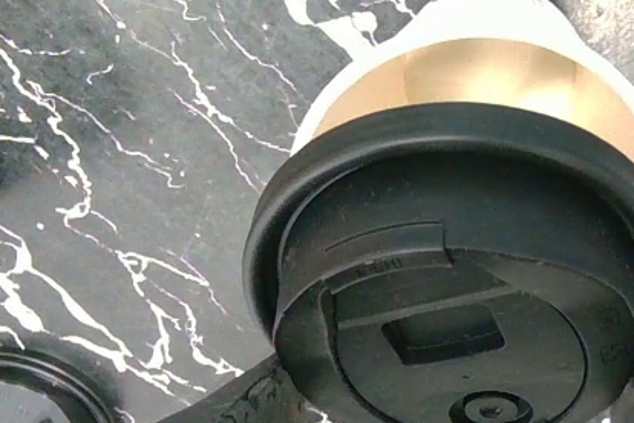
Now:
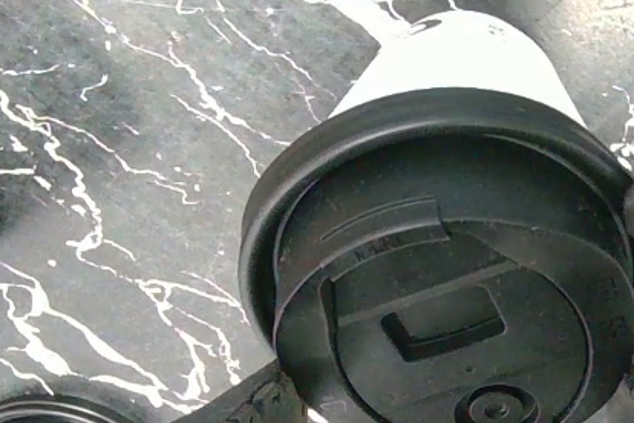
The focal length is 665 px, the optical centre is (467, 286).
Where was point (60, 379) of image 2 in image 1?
[32, 335]
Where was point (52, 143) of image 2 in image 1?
[55, 118]
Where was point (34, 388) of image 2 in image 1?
[7, 341]
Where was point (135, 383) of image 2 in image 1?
[103, 347]
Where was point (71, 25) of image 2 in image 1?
[86, 17]
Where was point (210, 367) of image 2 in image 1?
[175, 339]
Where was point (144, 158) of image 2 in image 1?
[137, 142]
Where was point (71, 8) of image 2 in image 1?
[88, 2]
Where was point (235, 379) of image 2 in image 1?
[198, 354]
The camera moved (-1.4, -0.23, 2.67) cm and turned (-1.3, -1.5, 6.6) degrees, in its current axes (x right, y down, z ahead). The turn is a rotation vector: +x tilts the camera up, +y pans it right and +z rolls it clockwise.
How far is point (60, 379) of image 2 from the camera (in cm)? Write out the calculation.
Same point in image 1: (32, 335)
Lens distortion: small
Corrected for the turn = (32, 335) rotated by (1.3, 1.5, -6.6) degrees = (65, 367)
Parallax in y = 367 - 379 = -12 px
Pixels from centre = 367 - 286 = 81 px
Depth = (focal length * move down - pixels from centre * move ahead) / parallax = (665 * (-0.23) - 81 * 2.67) / (-12) = (-152.95 - 216.27) / (-12) = -369.22 / (-12) = 30.8 cm
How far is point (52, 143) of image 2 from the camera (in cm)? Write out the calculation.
Same point in image 1: (55, 118)
Lens distortion: small
Corrected for the turn = (55, 118) rotated by (1.3, 1.5, -6.6) degrees = (60, 152)
Parallax in y = 152 - 143 = 9 px, too small to triangulate
Depth by eye ≈ 23.5 cm
